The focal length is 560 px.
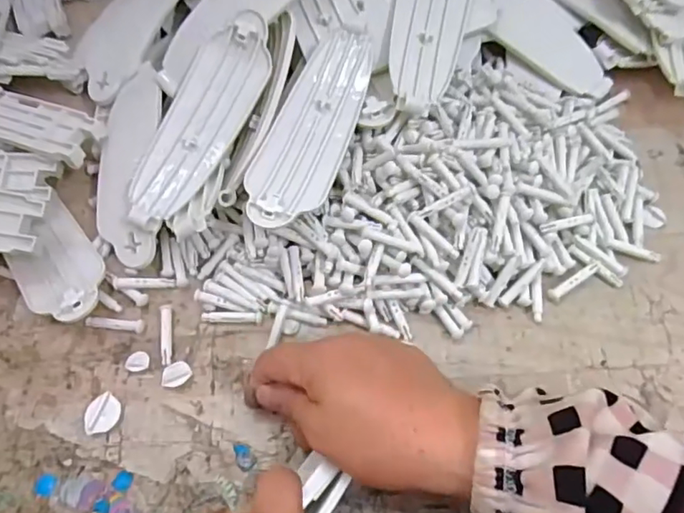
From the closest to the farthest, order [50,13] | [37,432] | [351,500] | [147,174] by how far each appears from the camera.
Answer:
[351,500] < [37,432] < [147,174] < [50,13]

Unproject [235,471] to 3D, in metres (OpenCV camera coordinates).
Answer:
(-0.062, 0.124, 0.324)

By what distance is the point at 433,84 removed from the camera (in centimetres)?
37.4

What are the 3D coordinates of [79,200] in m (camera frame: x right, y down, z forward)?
(-0.198, -0.042, 0.425)

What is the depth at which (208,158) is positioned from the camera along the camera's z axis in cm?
37.9

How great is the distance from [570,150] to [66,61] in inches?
15.49

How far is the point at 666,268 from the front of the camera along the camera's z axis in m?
0.364

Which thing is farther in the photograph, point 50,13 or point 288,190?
point 50,13

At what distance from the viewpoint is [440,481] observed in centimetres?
23.9

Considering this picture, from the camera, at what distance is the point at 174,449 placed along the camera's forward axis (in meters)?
0.332

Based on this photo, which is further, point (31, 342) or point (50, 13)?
point (50, 13)

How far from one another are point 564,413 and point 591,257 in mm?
165

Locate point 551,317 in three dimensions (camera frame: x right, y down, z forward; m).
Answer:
(0.132, 0.039, 0.353)

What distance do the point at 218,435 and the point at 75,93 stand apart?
1.034ft

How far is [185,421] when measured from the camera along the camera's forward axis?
33.9 cm

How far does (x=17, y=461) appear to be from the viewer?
0.337 m

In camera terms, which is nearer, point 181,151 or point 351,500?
point 351,500

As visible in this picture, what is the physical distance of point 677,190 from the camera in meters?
0.390

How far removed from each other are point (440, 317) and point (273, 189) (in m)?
0.132

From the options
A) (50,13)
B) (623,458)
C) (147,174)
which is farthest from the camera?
(50,13)

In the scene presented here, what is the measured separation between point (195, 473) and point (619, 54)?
423 mm

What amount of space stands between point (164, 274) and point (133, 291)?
0.023 m

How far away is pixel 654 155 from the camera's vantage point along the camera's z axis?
0.404 metres
